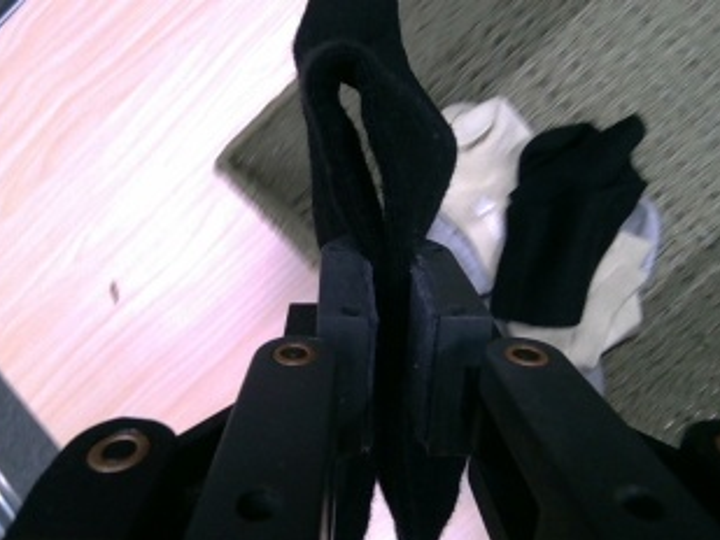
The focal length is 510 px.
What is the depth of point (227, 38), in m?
0.371
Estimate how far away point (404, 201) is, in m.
0.098
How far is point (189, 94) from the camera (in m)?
0.374
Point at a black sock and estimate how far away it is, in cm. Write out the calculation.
Position in the image: (574, 196)
Opposite edges: (511, 202), (615, 230)
Span in pixels = √((615 − 511)² + (230 − 202)²) = 108 px
Actual span ≈ 6.1 cm
Distance = focal length × actual span ÷ span in pixels = 510 × 6.1 ÷ 108 = 28.8 cm
